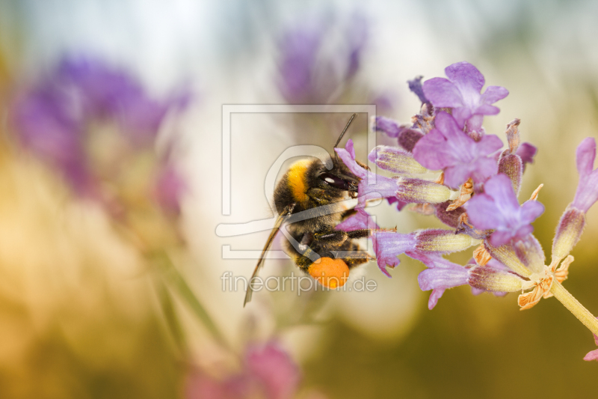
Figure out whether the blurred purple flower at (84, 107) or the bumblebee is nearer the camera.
the bumblebee
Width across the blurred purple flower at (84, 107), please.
about 2.6 cm
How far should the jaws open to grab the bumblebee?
about 0.9 cm
